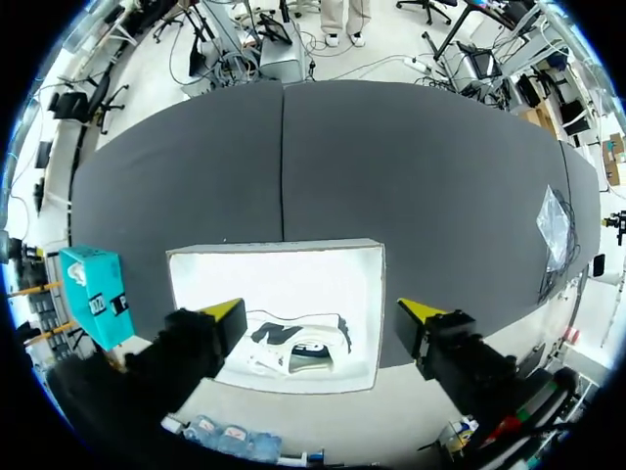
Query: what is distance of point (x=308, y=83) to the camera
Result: 384 millimeters
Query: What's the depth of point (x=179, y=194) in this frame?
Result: 400 millimeters
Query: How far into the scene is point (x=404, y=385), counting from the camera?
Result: 423 millimeters
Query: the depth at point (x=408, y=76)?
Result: 1103 millimeters
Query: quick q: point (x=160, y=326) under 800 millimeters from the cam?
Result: yes
